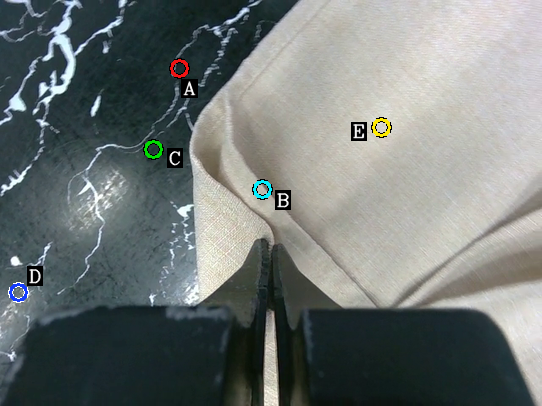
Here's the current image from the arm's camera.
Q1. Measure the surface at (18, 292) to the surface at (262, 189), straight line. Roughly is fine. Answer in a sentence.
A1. From the surface at (18, 292) to the surface at (262, 189) it is 0.15 m.

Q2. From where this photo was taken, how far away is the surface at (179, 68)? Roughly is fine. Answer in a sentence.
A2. From where the picture was taken, the surface at (179, 68) is about 0.16 m away.

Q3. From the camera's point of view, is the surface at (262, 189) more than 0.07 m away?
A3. yes

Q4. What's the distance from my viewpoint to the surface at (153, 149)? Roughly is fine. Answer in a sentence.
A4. The z-distance from the camera to the surface at (153, 149) is 0.17 m.

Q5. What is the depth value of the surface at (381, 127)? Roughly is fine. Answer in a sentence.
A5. The distance between the camera and the surface at (381, 127) comes out to 0.16 m.

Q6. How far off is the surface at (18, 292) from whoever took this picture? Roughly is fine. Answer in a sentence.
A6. The camera is separated from the surface at (18, 292) by 0.18 m.

